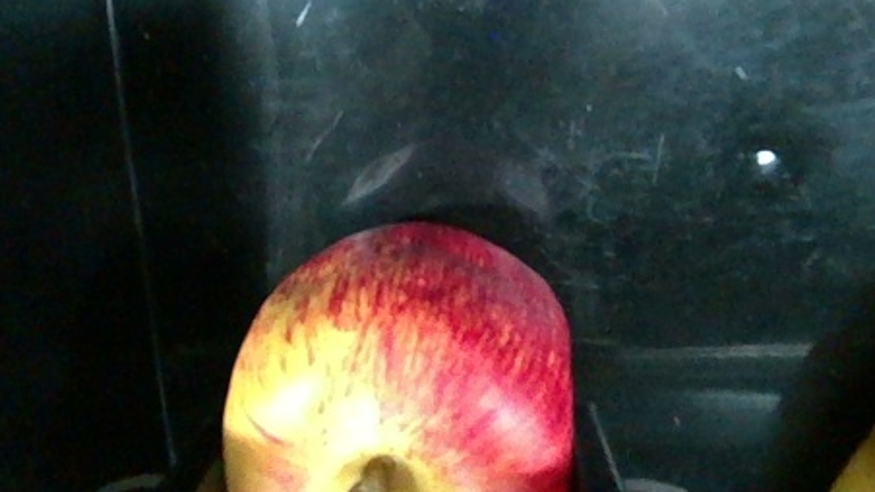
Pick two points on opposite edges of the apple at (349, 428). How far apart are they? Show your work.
Real size ~ 6.0 cm
Opposite edges: (225, 428), (572, 428)
Size in pixels = 572 - 225 = 347 px
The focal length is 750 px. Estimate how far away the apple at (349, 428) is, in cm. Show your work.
Depth = focal length * real size / size in pixels = 750 * 6.0 / 347 = 13.0 cm
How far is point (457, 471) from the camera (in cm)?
12.0
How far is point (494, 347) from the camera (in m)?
0.13
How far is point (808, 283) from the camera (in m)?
0.17
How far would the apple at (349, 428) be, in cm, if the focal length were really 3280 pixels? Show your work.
Depth = focal length * real size / size in pixels = 3280 * 6.0 / 347 = 56.7 cm
